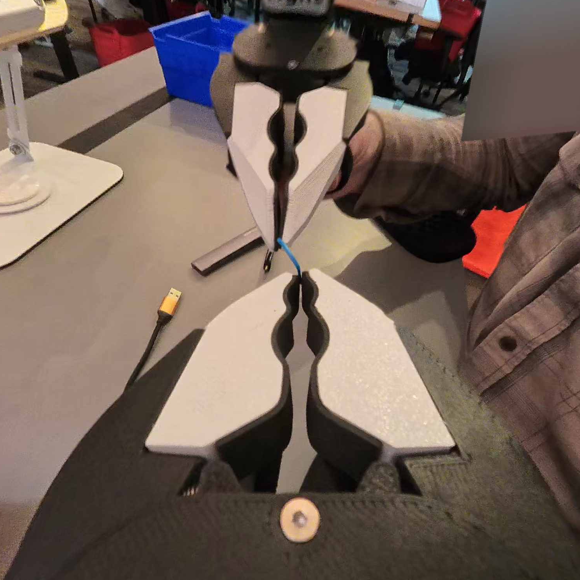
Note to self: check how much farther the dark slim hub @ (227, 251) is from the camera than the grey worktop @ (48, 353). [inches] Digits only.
3.6
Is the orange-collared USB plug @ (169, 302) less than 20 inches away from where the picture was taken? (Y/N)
Y
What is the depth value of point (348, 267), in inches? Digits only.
15.7
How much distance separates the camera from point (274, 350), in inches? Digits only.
3.4
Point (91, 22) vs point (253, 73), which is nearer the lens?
point (253, 73)
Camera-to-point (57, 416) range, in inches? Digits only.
9.9
